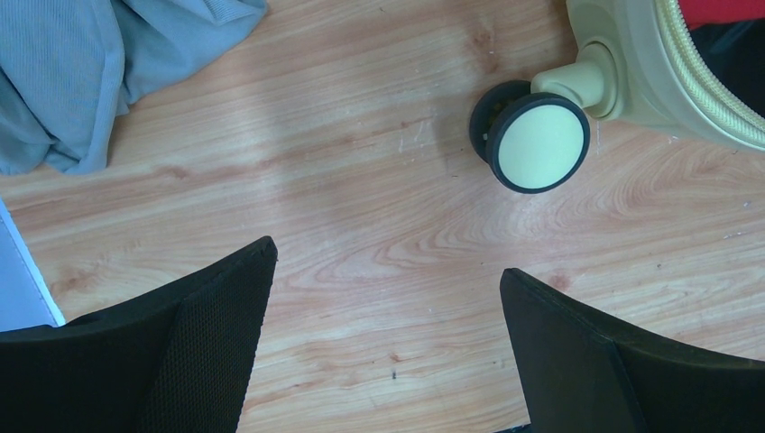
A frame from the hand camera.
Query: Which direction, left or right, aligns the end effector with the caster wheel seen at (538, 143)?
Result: Right
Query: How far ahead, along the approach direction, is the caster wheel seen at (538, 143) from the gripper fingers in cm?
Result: Approximately 8.2 cm
